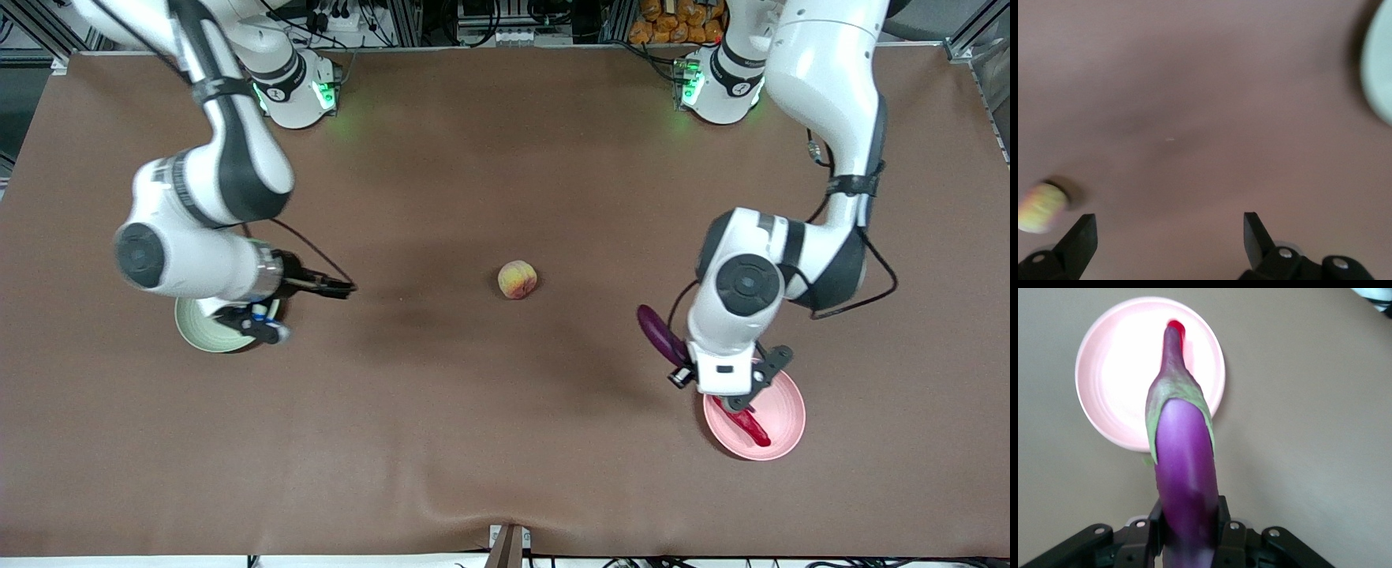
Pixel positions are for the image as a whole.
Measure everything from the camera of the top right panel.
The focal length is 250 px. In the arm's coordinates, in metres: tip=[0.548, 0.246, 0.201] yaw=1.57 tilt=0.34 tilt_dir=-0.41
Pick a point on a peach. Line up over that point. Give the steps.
Peach: pixel (1038, 208)
Going straight down, the gripper lands at: (1198, 108)
Offset right in the picture ≈ -0.236 m
Offset up in the picture ≈ -0.147 m
Picture right, in the arm's axes = (cos(yaw), sin(yaw)) = (cos(1.57), sin(1.57)) = (0.001, 1.000)
Picture up, in the arm's axes = (-sin(yaw), cos(yaw)) = (-1.000, 0.001)
Move = offset right × picture right + offset up × picture up = -0.236 × (0.001, 1.000) + (-0.147) × (-1.000, 0.001) = (0.147, -0.236) m
New position = tip + move = (0.548, 0.246) + (0.147, -0.236) = (0.695, 0.010) m
Length of the move = √(0.147² + (-0.236)²) = 0.278 m
Lined up already (within 0.02 m)? 0.278 ≥ 0.02, so no
